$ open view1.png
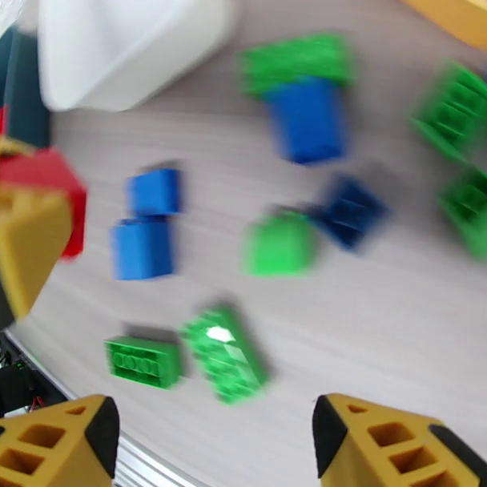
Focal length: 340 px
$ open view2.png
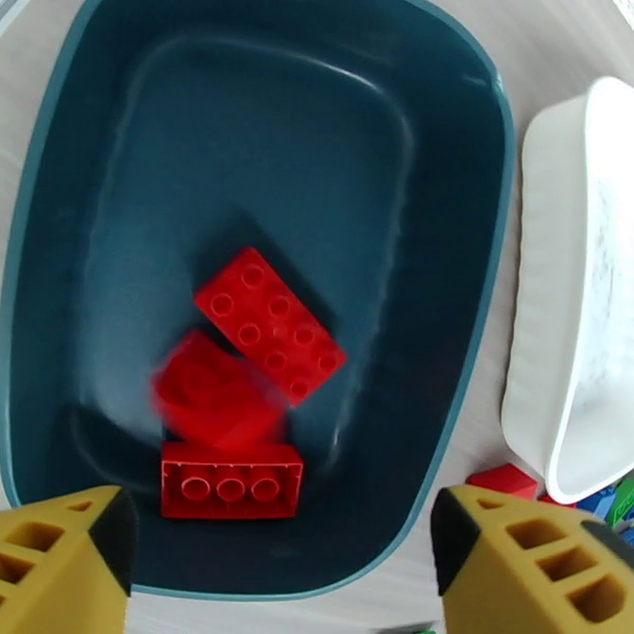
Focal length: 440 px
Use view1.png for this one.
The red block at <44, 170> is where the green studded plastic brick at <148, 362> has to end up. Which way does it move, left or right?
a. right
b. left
b

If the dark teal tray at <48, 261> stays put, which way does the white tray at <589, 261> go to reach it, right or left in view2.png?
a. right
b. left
b

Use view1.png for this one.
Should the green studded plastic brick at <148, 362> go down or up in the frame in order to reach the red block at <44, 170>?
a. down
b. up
b

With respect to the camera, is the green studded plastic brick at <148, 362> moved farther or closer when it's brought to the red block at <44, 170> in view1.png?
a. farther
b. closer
b

